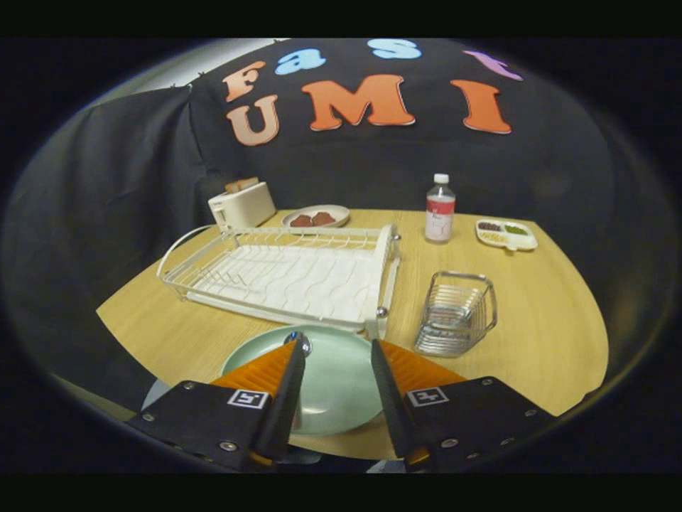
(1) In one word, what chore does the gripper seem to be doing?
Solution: Tidying
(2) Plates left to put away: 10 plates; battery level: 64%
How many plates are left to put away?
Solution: 10 plates
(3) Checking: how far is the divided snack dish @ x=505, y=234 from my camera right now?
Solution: about 458 mm
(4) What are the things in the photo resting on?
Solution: They are on a light wooden table.
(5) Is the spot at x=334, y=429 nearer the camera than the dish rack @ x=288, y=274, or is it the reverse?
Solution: the spot at x=334, y=429
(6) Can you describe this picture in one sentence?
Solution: A two-fingered gripper is over a pale green plate on a table with a white dish rack, a wire basket, a toaster, a bottle and some dishes of food.
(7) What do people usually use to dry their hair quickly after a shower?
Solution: A hair dryer
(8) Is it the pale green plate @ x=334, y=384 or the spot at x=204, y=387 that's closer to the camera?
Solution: the spot at x=204, y=387
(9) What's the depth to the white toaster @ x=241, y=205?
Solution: about 621 mm
